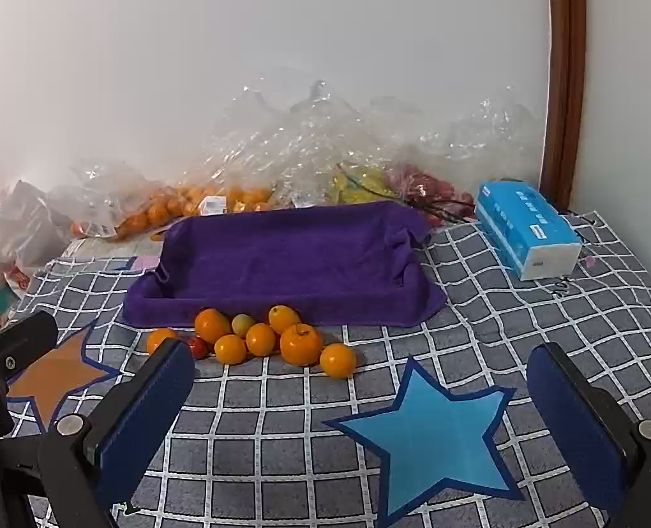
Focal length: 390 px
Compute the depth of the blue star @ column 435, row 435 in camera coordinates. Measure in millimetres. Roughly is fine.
301 mm
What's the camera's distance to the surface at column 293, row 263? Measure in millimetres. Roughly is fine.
530 mm
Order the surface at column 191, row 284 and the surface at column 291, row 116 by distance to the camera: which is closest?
the surface at column 191, row 284
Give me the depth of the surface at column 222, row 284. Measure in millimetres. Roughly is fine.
510 mm
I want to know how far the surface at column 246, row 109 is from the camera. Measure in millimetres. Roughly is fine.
579 mm
